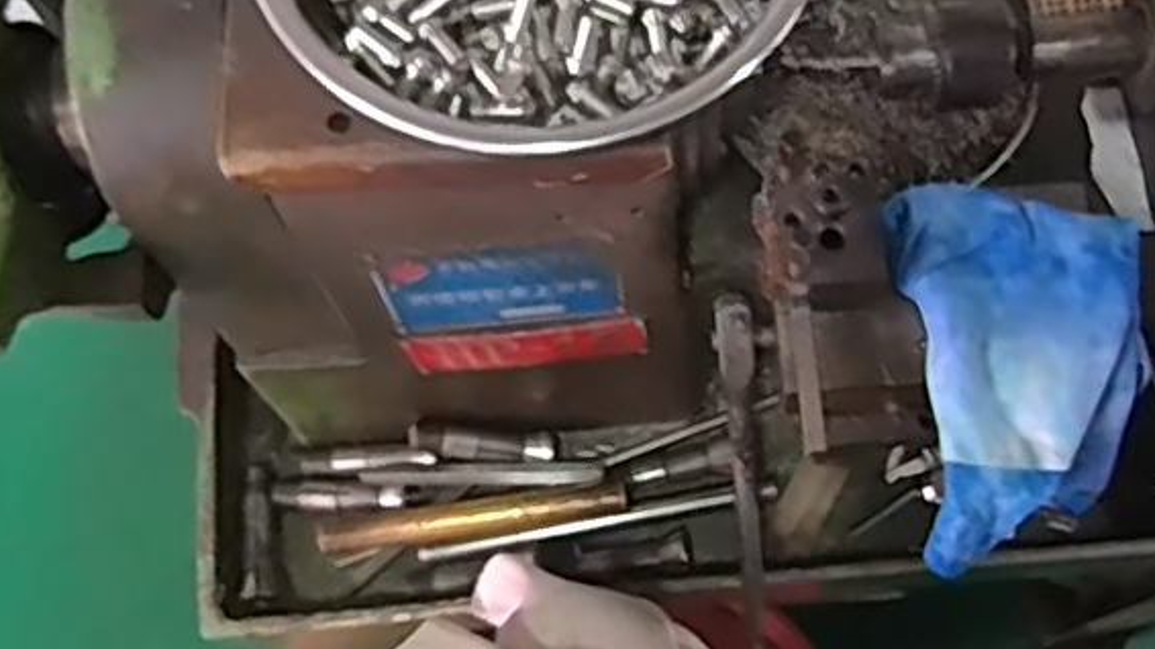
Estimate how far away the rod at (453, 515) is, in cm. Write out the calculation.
Edge pixels: (317, 540), (628, 497)
Actual size ~ 16.6 cm
Size in the image = sqrt((628 - 317)**2 + (540 - 497)**2) = 314 px
Focal length ~ 1170 px
Depth = focal length * actual size / size in the image = 1170 * 16.6 / 314 = 61.9 cm
